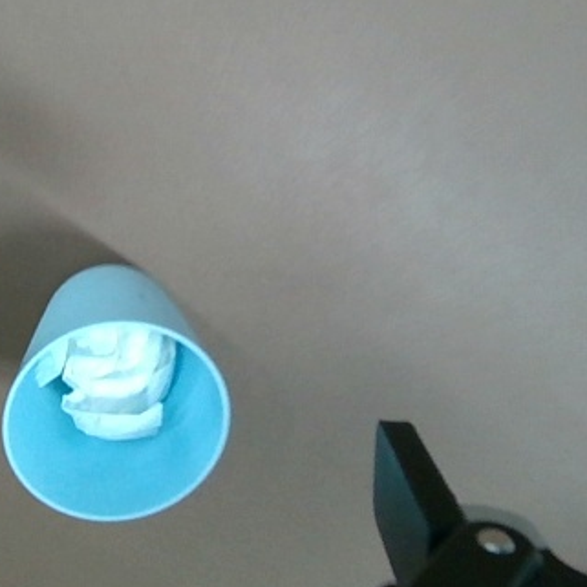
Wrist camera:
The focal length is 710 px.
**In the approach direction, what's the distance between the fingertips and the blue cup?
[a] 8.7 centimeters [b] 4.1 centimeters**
a

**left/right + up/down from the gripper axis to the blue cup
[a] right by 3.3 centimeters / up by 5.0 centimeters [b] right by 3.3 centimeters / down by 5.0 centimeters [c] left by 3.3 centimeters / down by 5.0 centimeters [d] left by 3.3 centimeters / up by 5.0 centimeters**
c

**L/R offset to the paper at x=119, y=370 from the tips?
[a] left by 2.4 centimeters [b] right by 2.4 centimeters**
a

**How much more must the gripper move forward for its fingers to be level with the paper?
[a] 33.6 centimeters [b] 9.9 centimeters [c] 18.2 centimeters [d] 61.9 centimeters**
b

